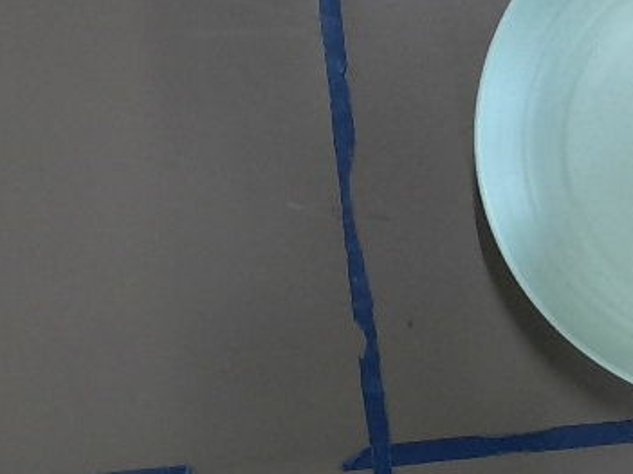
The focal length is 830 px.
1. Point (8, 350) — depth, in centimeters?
roughly 42.1 cm
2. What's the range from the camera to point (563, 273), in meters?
roughly 0.350 m
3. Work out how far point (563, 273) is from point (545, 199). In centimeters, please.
roughly 3.3 cm
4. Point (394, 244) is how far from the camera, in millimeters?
roughly 380 mm
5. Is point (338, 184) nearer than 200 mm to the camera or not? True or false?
false
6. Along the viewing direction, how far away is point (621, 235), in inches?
roughly 13.8 in
